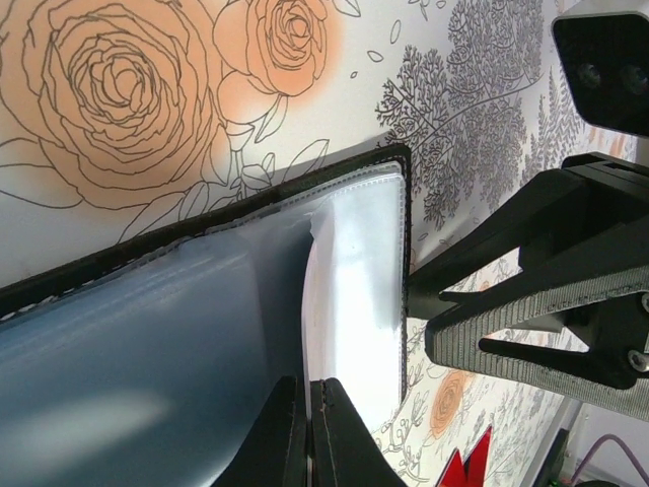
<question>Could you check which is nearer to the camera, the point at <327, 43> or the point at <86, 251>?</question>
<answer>The point at <86, 251></answer>
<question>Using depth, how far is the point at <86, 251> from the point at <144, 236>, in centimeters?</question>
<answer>1.1 centimetres</answer>
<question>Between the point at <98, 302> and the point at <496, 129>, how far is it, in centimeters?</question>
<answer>18.7 centimetres</answer>
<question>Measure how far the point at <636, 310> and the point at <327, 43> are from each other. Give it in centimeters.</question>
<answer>12.3 centimetres</answer>
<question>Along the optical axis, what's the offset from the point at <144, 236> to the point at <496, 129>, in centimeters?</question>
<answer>12.4 centimetres</answer>
